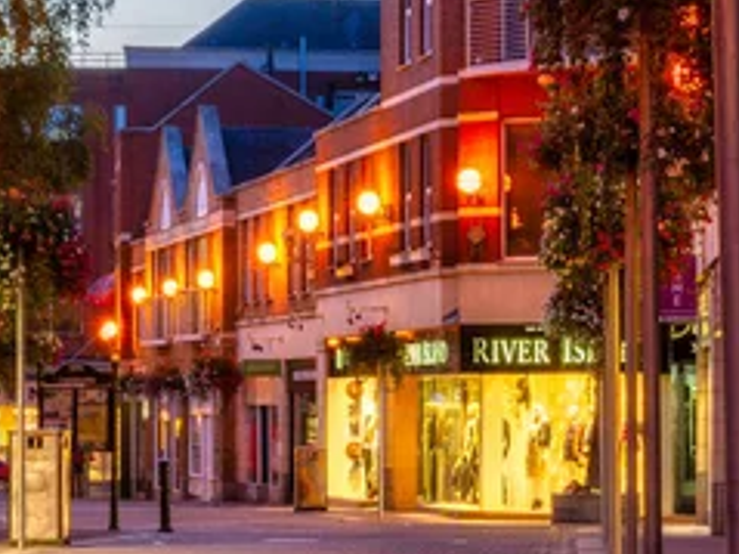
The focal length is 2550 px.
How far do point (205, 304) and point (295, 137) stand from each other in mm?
7053

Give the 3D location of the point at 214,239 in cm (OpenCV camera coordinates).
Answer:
(-421, -101, 6945)

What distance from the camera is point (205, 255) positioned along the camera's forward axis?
70.5 metres

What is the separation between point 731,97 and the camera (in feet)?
19.3

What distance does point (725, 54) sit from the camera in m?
5.96

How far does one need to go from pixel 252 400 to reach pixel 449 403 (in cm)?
1632

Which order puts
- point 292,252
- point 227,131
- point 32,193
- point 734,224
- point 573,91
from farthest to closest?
point 227,131 → point 292,252 → point 32,193 → point 573,91 → point 734,224

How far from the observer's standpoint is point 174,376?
67999mm

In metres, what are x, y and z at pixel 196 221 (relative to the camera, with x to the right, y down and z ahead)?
(-4.89, -1.57, 71.96)

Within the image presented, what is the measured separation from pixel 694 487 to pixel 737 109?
40.2m

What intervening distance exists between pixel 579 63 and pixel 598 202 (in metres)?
5.49

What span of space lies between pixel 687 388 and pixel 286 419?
1752cm

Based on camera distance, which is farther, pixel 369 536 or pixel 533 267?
pixel 533 267

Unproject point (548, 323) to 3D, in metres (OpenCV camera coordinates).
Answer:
(2.72, 0.71, 38.78)

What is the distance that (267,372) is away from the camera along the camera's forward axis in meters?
62.6

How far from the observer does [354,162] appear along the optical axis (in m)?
55.2

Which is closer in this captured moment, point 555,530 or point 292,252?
point 555,530

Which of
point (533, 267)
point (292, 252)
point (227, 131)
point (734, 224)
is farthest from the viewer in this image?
point (227, 131)

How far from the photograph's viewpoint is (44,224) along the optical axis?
1231 inches

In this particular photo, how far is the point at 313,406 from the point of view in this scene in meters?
59.5

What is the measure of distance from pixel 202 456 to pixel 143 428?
31.0 ft

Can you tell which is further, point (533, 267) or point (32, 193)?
point (533, 267)

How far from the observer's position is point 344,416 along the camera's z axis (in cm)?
5572
